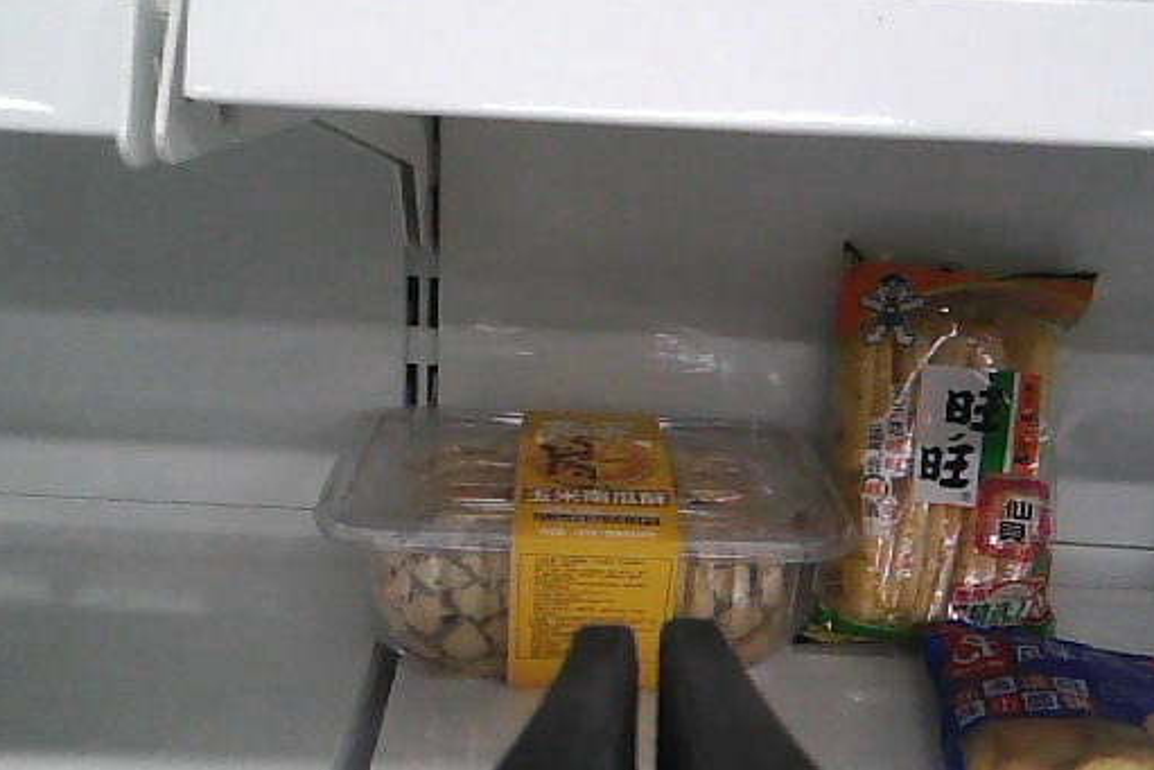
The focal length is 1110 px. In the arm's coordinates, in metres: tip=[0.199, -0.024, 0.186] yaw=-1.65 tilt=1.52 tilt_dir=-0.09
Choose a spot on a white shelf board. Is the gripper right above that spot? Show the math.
White shelf board: at (296, 23)
Spot straight below the gripper: (642, 703)
Offset right in the picture ≈ -0.066 m
Offset up in the picture ≈ 0.125 m
Picture right, in the arm's axes = (cos(yaw), sin(yaw)) = (cos(-1.65), sin(-1.65)) = (-0.079, -0.997)
Picture up, in the arm's axes = (-sin(yaw), cos(yaw)) = (0.997, -0.079)
Move = offset right × picture right + offset up × picture up = -0.066 × (-0.079, -0.997) + 0.125 × (0.997, -0.079) = (0.130, 0.056) m
Target = tip + move = (0.199, -0.024) + (0.130, 0.056) = (0.329, 0.032) m
Length of the move = √(0.130² + 0.056²) = 0.142 m
Lined up (within 0.02 m)? 0.142 ≥ 0.02, so no
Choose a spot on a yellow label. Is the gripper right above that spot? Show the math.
Yellow label: at (599, 529)
Spot straight below the gripper: (642, 703)
Offset right in the picture ≈ -0.003 m
Offset up in the picture ≈ 0.318 m
Picture right, in the arm's axes = (cos(yaw), sin(yaw)) = (cos(-1.65), sin(-1.65)) = (-0.079, -0.997)
Picture up, in the arm's axes = (-sin(yaw), cos(yaw)) = (0.997, -0.079)
Move = offset right × picture right + offset up × picture up = -0.003 × (-0.079, -0.997) + 0.318 × (0.997, -0.079) = (0.317, -0.022) m
Target = tip + move = (0.199, -0.024) + (0.317, -0.022) = (0.516, -0.046) m
Length of the move = √(0.317² + (-0.022)²) = 0.318 m
Lined up (within 0.02 m)? 0.318 ≥ 0.02, so no
